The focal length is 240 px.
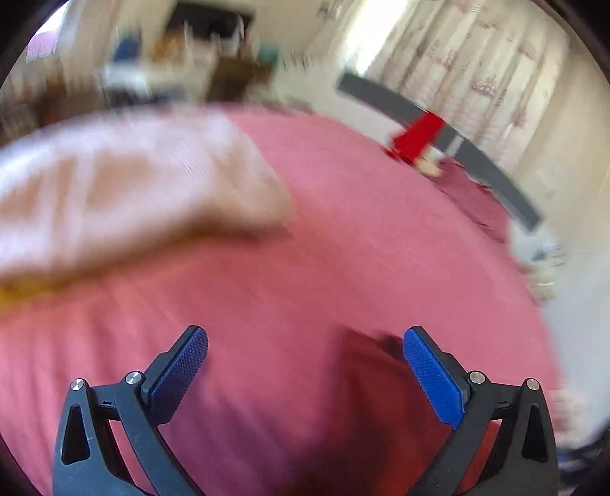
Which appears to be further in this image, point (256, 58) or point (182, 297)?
point (256, 58)

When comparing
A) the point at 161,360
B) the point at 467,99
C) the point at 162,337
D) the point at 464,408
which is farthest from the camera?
the point at 467,99

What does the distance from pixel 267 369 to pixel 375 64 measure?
5.467ft

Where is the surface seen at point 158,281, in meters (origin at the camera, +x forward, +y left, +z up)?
(0.123, 0.090, -0.014)

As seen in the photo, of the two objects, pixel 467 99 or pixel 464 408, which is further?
pixel 467 99

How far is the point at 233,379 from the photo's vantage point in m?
0.105

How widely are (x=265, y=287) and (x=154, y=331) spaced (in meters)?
0.073

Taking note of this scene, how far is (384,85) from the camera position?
1.141m

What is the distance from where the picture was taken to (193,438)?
0.080 m

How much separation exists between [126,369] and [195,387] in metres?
0.041

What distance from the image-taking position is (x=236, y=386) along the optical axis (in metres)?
0.104

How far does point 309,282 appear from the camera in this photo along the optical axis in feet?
0.511

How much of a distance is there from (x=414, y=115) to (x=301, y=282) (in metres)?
1.464

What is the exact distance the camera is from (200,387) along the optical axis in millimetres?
98

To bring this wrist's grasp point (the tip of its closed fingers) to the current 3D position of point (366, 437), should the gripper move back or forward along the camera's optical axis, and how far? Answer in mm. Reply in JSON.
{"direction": "back", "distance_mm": 29}

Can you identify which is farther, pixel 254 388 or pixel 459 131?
pixel 459 131

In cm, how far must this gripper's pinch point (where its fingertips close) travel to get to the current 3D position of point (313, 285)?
3.0

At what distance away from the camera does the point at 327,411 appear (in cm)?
10.7

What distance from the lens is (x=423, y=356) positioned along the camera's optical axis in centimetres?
8.7

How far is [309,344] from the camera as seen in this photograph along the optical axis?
0.128 m

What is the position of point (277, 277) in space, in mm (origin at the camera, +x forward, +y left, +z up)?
(151, 18, -13)

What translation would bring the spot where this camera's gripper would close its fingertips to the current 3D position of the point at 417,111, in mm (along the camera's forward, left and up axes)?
(968, -682, 917)

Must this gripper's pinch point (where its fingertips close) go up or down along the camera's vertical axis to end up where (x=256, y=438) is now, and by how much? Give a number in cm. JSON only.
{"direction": "down", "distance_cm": 5.5}

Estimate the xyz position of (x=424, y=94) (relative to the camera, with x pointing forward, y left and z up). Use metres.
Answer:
(1.083, -0.759, 1.039)

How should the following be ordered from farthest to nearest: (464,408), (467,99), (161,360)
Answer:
(467,99), (161,360), (464,408)

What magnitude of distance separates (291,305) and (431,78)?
1.654 m

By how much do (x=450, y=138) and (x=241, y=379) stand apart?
57.67 inches
